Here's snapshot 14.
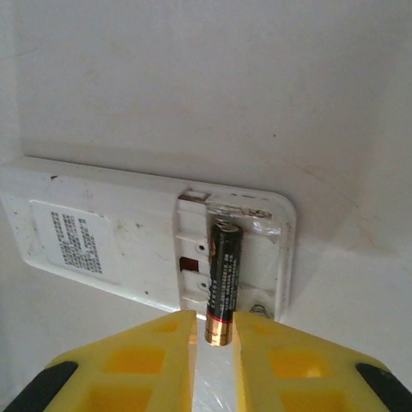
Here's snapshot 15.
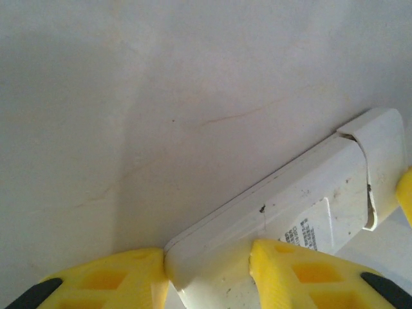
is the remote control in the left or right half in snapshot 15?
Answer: right
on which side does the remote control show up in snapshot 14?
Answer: left
